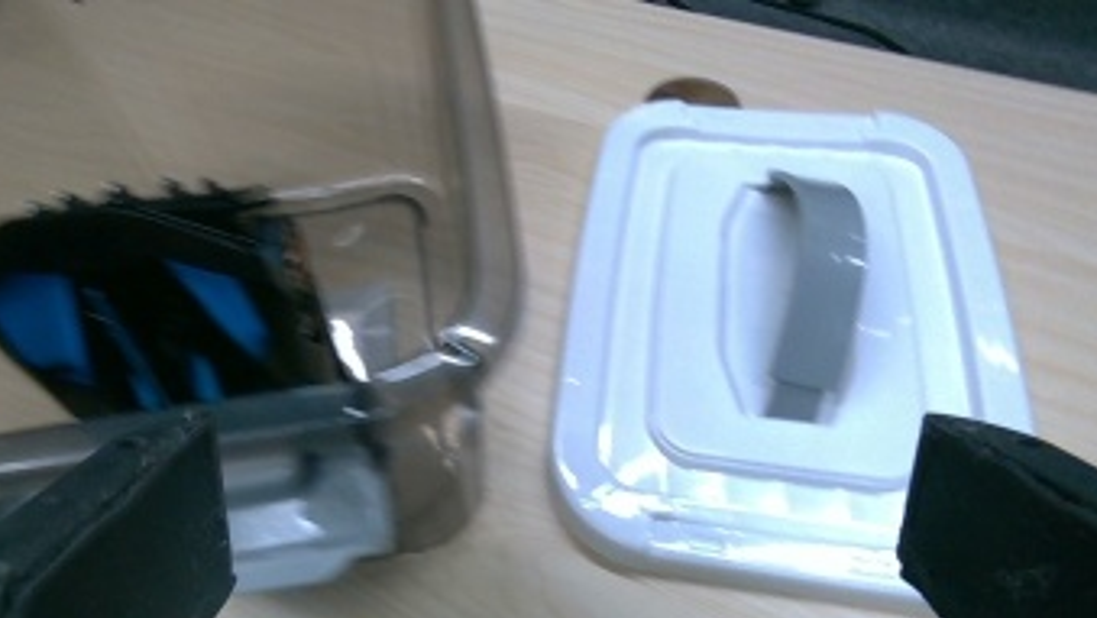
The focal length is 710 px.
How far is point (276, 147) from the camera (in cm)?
34.4
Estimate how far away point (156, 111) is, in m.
0.313
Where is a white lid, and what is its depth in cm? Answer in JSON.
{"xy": [726, 493], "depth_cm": 24.6}
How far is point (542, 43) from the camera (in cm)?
41.4
